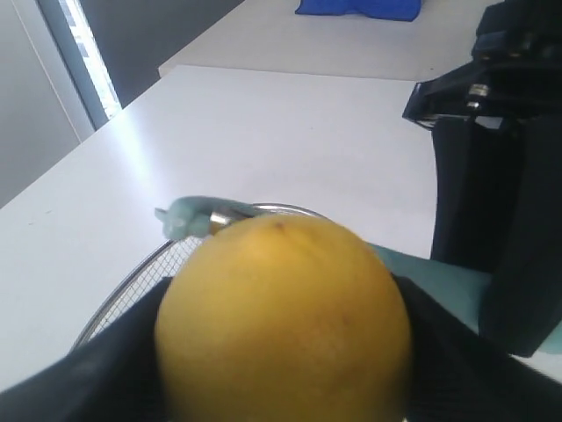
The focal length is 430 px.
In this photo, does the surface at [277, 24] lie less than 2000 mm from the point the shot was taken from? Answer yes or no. Yes
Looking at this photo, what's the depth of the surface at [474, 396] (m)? 0.067 m
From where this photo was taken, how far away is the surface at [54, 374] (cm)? 7.2 cm
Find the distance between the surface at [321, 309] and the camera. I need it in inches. 3.2 in
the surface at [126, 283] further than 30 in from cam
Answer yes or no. No
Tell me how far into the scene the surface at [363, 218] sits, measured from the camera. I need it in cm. 49.2 cm
